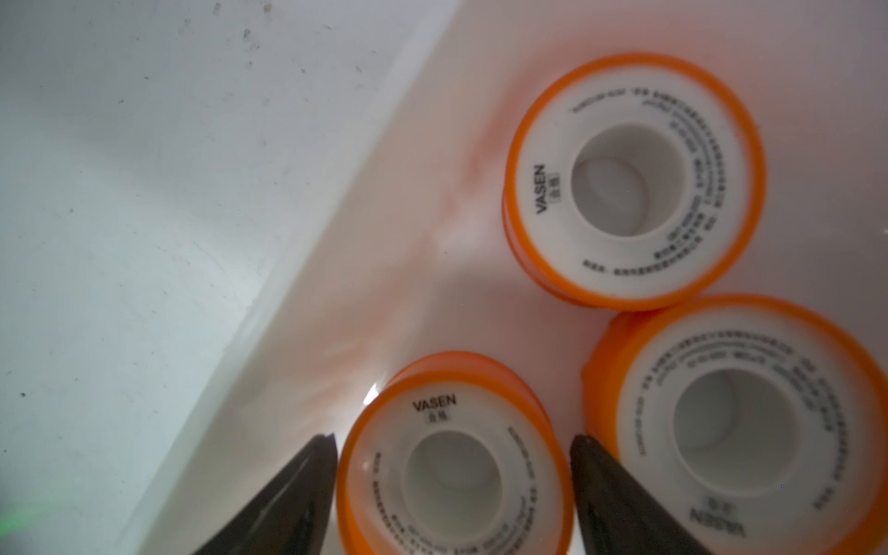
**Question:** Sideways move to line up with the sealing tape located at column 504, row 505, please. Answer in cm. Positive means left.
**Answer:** -1.5

